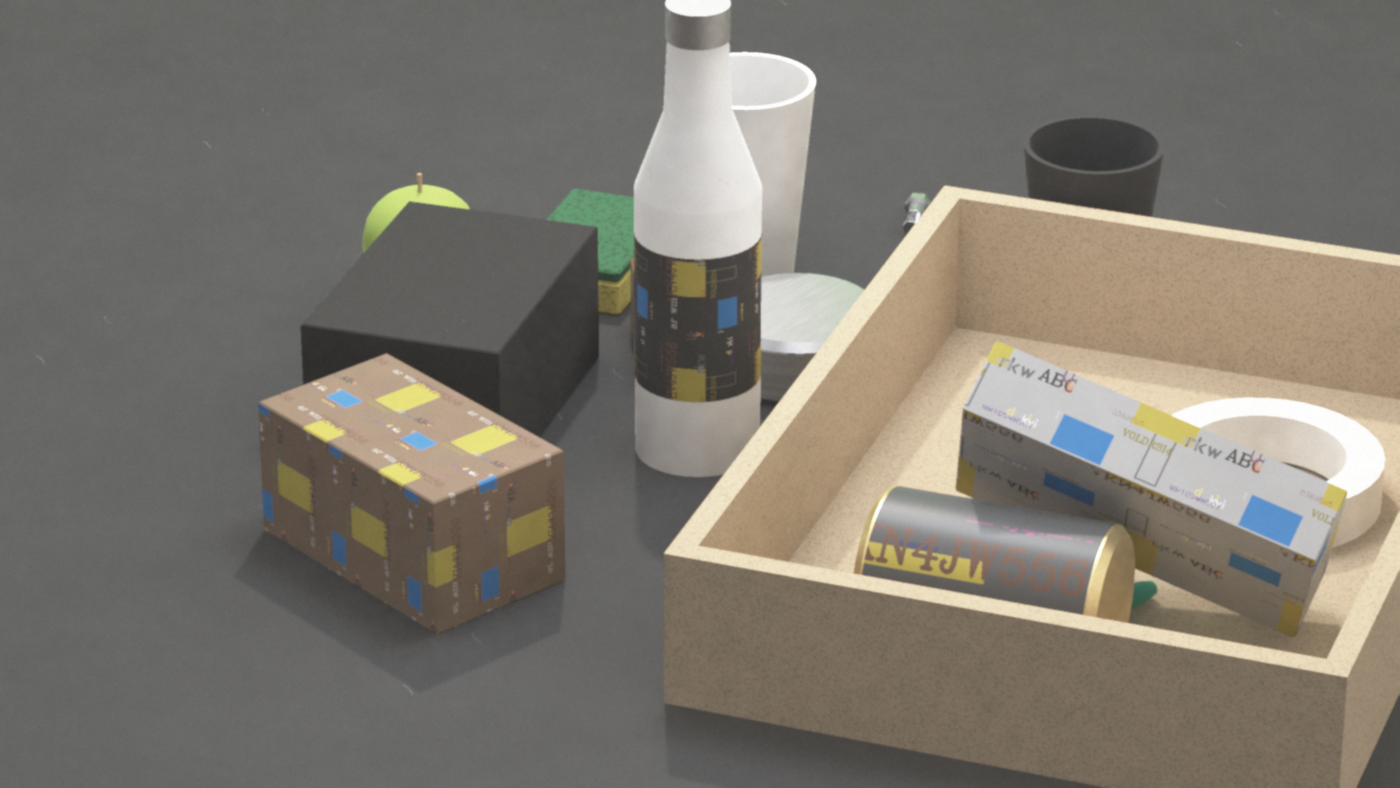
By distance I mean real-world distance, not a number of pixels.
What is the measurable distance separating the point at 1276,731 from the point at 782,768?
0.698 ft

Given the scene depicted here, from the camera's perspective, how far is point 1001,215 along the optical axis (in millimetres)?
2373

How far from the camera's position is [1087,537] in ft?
6.78

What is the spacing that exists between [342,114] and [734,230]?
19.11 inches

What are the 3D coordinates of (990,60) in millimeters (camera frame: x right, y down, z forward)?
(165, -190, 2718)

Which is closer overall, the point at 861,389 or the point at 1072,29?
the point at 861,389

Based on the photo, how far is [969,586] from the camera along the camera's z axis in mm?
2066

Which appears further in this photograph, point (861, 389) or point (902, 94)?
point (902, 94)

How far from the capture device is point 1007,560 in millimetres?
2064

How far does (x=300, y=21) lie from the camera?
2767mm

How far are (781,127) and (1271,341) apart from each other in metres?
0.27

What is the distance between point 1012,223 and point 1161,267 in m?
0.08

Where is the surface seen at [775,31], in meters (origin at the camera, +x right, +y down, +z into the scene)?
(0.044, -0.209, 2.755)

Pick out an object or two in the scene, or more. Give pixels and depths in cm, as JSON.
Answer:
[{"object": "box", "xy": [469, 308], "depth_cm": 227.1}]

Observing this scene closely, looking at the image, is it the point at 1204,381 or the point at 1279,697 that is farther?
the point at 1204,381

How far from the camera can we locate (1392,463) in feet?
7.49

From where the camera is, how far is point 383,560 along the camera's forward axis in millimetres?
2157

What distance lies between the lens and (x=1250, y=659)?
1.98m
